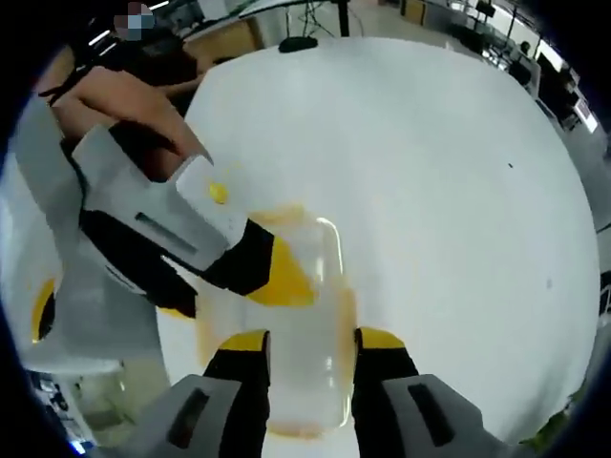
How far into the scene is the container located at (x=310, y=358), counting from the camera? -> 17.8 cm
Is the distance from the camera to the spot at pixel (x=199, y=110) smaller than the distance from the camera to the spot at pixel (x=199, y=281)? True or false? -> false
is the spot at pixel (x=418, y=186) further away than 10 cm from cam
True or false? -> true
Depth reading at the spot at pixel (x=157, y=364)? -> 18.9 cm
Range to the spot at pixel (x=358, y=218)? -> 21.1 cm
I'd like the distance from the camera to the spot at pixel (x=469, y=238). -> 18.5 cm
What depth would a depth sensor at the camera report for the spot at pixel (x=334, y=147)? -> 23.9 cm
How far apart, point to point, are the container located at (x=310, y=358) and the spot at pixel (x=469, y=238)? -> 22.5 cm
